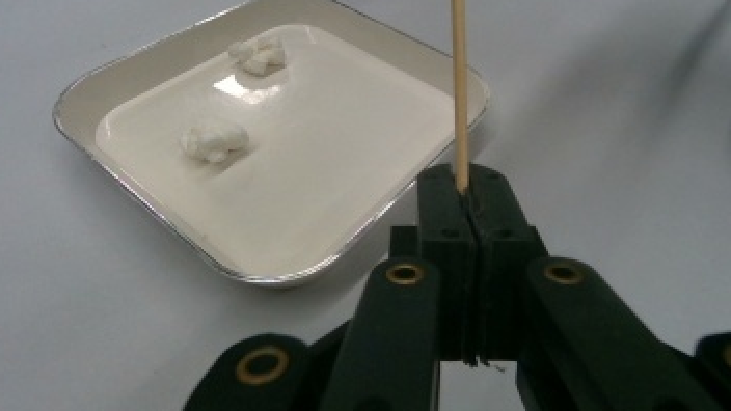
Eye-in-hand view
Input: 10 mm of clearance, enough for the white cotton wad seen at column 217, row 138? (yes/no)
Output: No
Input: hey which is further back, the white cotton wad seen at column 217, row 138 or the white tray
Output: white tray
